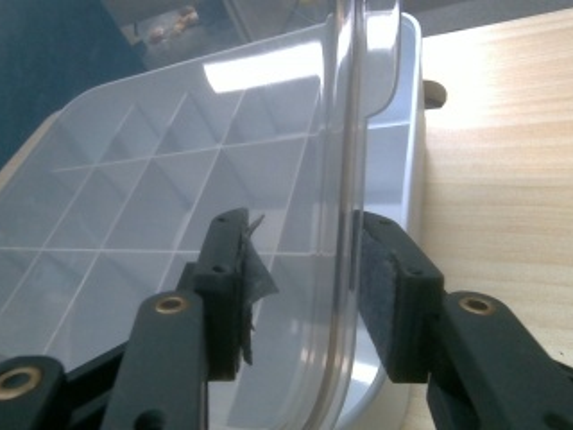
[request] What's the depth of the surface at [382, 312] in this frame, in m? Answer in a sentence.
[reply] The surface at [382, 312] is at a depth of 0.089 m.
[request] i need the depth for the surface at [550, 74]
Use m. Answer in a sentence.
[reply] Seen from the camera, the surface at [550, 74] lies at a depth of 0.273 m.
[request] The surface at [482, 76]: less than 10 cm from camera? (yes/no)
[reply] no
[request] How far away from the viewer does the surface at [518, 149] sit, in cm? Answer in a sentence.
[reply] The surface at [518, 149] has a depth from the camera of 24.7 cm.
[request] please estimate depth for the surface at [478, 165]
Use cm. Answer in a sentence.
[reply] Looking through the camera, the surface at [478, 165] is about 25.0 cm away.
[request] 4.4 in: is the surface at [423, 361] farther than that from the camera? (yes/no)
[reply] no
